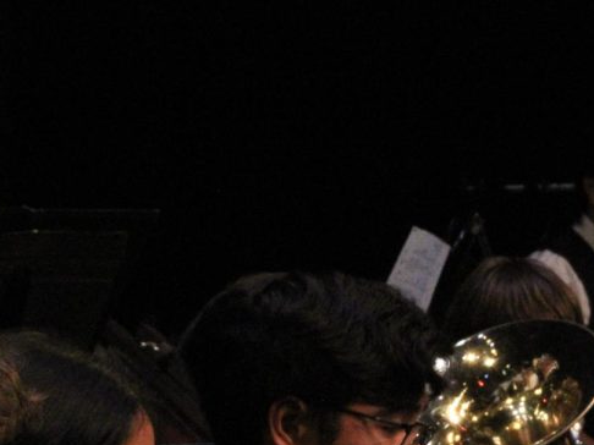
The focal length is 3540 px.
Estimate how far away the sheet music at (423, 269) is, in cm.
873.4
